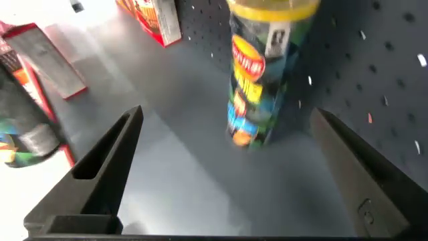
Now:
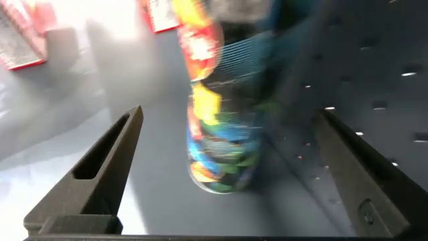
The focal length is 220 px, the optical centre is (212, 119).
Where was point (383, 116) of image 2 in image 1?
[346, 79]
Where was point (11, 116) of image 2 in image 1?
[83, 133]
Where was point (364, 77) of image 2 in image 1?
[332, 60]
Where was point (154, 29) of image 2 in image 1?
[164, 45]
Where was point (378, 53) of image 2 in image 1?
[336, 46]
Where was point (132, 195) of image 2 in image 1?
[196, 166]
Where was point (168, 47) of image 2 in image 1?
[179, 56]
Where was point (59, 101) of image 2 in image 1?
[114, 115]
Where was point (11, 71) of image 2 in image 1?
[65, 100]
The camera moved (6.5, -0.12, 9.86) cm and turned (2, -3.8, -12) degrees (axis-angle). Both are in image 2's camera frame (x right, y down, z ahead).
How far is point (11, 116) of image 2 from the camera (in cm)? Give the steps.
In image 1: (83, 133)
Lens distortion: small
Corrected for the turn = (83, 133) rotated by (-2, 3.8, 12) degrees = (101, 115)
Parallax in x = 101 − 11 = 90 px
Pixels from centre = 101 − 212 = -111 px
Depth = (focal length × move right − pixels from centre × move ahead) / parallax = (220 × 6.5 − (-111) × 9.86) / 90 = (1430 − (-1094.46)) / 90 = 2524.46 / 90 = 28.0 cm
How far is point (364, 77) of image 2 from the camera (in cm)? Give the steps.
In image 1: (332, 60)
Lens distortion: small
Corrected for the turn = (332, 60) rotated by (-2, 3.8, 12) degrees = (360, 94)
Parallax in y = 94 − 77 = 17 px
Pixels from centre = 94 − 119 = -25 px
Depth = (focal length × move down − pixels from centre × move ahead) / parallax = (220 × (-0.12) − (-25) × 9.86) / 17 = (-26.4 − (-246.5)) / 17 = 220.1 / 17 = 12.9 cm
